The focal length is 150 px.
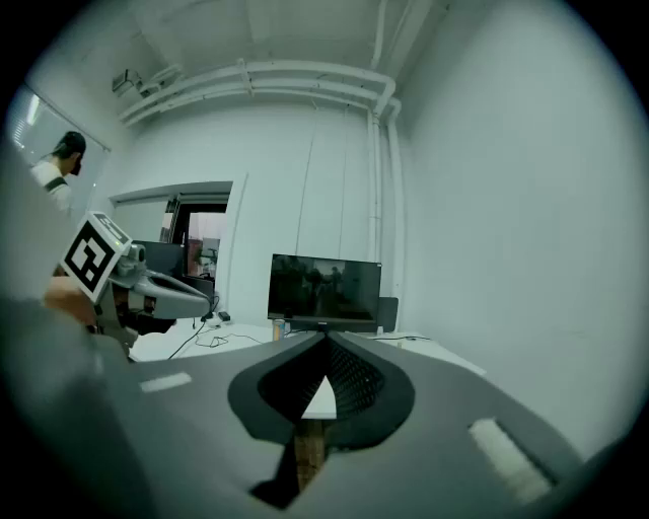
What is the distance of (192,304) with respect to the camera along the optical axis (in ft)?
0.486

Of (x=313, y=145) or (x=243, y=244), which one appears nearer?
(x=243, y=244)

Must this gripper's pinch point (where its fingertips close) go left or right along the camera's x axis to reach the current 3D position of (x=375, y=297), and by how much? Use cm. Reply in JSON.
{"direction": "right", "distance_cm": 27.9}

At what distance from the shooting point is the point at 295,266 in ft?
2.662

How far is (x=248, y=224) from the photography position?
3.341 ft

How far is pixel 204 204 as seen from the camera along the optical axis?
47.16 inches

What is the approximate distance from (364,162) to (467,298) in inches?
47.92

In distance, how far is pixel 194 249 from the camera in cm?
123.8

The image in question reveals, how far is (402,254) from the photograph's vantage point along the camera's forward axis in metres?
1.025

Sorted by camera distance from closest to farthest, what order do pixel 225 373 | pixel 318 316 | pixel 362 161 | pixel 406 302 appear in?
pixel 225 373 < pixel 318 316 < pixel 406 302 < pixel 362 161

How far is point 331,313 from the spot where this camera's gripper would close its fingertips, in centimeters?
74.0

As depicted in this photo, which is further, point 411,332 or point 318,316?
point 411,332

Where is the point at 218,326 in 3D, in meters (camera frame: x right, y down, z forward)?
(-0.649, 0.412, 0.760)

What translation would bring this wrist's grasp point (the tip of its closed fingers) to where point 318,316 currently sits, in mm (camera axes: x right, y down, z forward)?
(-37, 265, 691)

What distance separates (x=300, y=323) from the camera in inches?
34.37

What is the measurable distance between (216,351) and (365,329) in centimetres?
82.8

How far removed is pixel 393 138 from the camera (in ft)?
3.699

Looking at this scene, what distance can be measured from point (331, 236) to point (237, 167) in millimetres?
955

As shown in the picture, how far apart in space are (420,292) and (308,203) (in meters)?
1.046

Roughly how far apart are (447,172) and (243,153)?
155.5 centimetres

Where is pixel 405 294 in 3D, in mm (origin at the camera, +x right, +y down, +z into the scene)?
(571, 267, 1039)

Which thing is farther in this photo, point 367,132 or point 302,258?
point 367,132

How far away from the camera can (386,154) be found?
3.857 ft

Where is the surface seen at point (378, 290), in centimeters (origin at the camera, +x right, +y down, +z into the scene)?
(29.0, 18.2, 82.7)

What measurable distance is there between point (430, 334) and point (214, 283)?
150.0 cm

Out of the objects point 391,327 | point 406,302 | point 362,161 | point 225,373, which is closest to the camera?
point 225,373

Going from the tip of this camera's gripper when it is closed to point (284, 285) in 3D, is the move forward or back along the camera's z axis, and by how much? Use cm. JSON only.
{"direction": "forward", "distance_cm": 69.3}
